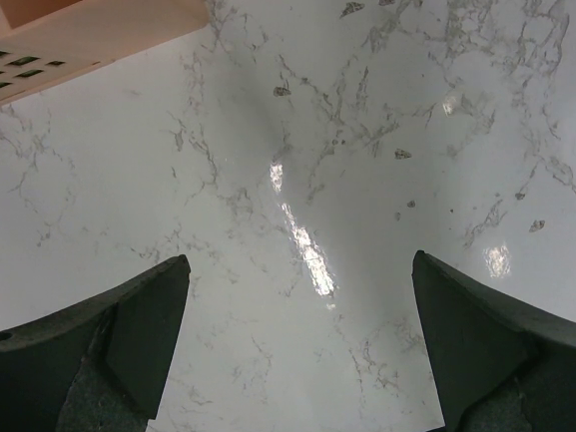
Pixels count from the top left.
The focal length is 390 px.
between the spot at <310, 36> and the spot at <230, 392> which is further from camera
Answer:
The spot at <230, 392>
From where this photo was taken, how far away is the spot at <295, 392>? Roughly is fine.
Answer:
301 mm
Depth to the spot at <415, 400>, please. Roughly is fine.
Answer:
296 mm
